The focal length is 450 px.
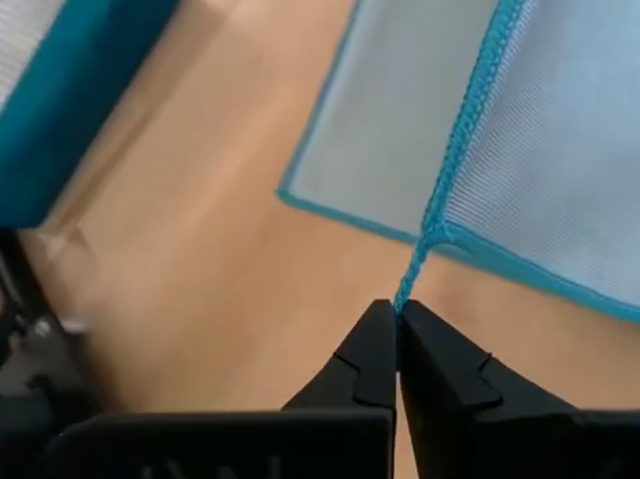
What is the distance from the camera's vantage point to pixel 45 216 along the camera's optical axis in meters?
0.374

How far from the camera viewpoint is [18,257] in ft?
1.192

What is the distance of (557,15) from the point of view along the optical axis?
183 mm

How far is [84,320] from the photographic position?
0.328 m

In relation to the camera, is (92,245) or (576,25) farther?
(92,245)

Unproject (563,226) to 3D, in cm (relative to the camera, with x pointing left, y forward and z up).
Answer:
(-9.8, 17.2, 0.5)

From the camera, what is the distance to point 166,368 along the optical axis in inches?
11.09

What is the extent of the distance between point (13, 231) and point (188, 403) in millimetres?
237

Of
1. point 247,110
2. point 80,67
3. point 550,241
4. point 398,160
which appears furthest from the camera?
point 80,67

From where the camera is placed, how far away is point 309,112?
266 millimetres

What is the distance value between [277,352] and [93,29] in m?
0.255

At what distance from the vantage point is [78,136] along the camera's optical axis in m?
0.352

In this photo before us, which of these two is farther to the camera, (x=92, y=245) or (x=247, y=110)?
(x=92, y=245)

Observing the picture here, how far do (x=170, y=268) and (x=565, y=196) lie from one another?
23.5 cm

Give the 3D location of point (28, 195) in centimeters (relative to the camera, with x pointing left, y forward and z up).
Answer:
(22.4, 35.5, 3.4)

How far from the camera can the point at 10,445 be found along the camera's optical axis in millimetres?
265

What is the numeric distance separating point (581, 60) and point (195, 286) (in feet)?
0.782

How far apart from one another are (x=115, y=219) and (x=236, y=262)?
0.119 meters

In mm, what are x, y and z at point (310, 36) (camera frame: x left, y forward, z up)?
(6, 277, 126)

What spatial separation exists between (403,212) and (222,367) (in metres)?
0.137

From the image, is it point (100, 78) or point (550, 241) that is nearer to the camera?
point (550, 241)

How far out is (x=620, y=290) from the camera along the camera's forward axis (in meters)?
0.164

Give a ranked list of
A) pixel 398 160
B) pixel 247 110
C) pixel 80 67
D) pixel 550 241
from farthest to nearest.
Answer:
pixel 80 67
pixel 247 110
pixel 398 160
pixel 550 241
